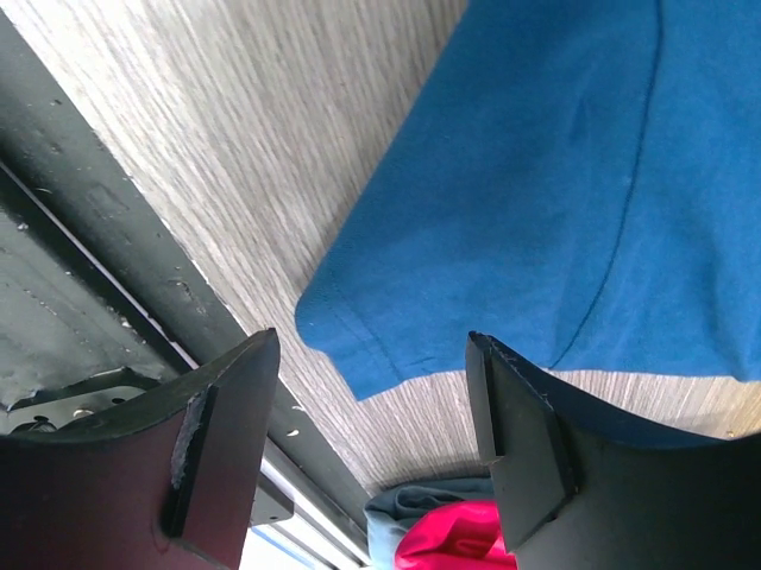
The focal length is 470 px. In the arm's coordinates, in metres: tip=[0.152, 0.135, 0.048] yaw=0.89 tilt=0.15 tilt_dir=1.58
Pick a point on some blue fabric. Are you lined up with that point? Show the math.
Blue fabric: pixel (561, 198)
Spot straight below the gripper: (364, 269)
Gap right in the picture ~ 0.063 m
Gap up in the picture ~ 0.034 m
Picture right, in the arm's axes = (cos(yaw), sin(yaw)) = (cos(0.89), sin(0.89)) = (0.629, 0.777)
Picture up, in the arm's axes = (-sin(yaw), cos(yaw)) = (-0.777, 0.629)
Move = gap right * picture right + gap up * picture up = 0.063 * (0.629, 0.777) + 0.034 * (-0.777, 0.629) = (0.013, 0.070) m
Target = tip + move = (0.152, 0.135) + (0.013, 0.070) = (0.165, 0.205) m
Distance to move = sqrt(0.013**2 + 0.070**2) = 0.071 m
Lined up (within 0.02 m)? 0.071 >= 0.02, so no
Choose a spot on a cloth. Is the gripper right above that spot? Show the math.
Cloth: pixel (392, 513)
Spot straight below the gripper: (364, 269)
Gap right in the picture ~ 0.013 m
Gap up in the picture ~ -0.231 m
Picture right, in the arm's axes = (cos(yaw), sin(yaw)) = (cos(0.89), sin(0.89)) = (0.629, 0.777)
Picture up, in the arm's axes = (-sin(yaw), cos(yaw)) = (-0.777, 0.629)
Move = gap right * picture right + gap up * picture up = 0.013 * (0.629, 0.777) + (-0.231) * (-0.777, 0.629) = (0.188, -0.135) m
Target = tip + move = (0.152, 0.135) + (0.188, -0.135) = (0.340, 0.000) m
Distance to move = sqrt(0.188**2 + (-0.135)**2) = 0.231 m
Lined up (within 0.02 m)? 0.231 >= 0.02, so no
